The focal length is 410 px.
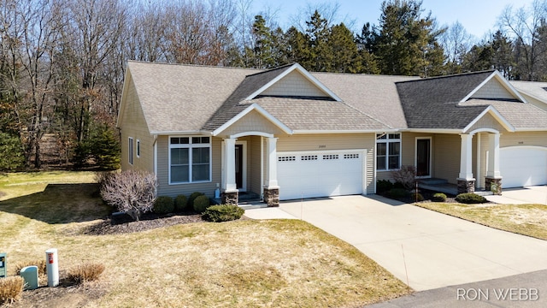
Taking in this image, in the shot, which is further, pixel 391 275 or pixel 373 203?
pixel 373 203

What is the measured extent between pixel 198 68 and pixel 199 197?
844cm

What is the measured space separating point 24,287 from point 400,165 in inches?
679

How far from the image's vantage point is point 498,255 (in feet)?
35.0

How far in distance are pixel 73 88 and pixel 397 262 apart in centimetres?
3099

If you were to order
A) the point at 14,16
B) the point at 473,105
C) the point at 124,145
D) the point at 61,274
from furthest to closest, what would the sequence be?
the point at 14,16
the point at 124,145
the point at 473,105
the point at 61,274

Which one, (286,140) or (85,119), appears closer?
(286,140)

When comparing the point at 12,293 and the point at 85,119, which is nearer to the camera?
the point at 12,293

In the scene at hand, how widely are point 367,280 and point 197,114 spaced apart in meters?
10.6

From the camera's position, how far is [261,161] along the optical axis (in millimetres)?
16688

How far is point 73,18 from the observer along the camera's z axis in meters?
33.2

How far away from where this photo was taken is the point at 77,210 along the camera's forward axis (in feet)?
55.0

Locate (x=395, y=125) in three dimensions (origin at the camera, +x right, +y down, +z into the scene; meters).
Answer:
(6.15, -1.44, 20.70)

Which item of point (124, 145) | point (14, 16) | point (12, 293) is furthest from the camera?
point (14, 16)

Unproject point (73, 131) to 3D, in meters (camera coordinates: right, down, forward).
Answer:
(-16.36, -1.85, 33.50)

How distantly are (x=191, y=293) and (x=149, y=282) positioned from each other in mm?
1109

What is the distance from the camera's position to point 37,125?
99.8ft

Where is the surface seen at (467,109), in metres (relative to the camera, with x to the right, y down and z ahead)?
(9.05, -2.09, 19.09)

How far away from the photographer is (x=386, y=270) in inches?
376

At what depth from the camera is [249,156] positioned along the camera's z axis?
705 inches

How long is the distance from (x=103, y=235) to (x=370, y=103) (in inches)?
594

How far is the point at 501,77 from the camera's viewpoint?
2158 cm

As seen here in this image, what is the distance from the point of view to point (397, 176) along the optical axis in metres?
19.6
